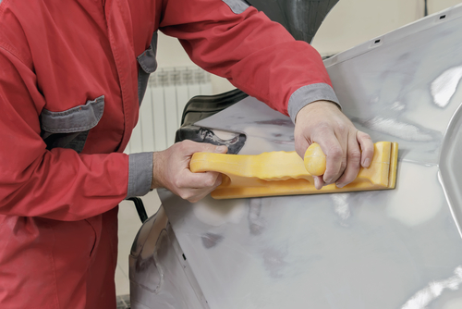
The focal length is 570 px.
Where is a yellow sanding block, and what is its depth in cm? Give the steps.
Location: (291, 173)
Opposite edges: (193, 171), (395, 169)
Span in pixels = √((395 - 193)² + (171 - 169)²) = 202 px
Actual span ≈ 38.0 cm
Depth = focal length · actual span / span in pixels = 570 · 38.0 / 202 = 107.2 cm
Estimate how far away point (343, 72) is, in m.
1.23
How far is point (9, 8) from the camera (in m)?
1.00
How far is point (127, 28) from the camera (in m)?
1.18
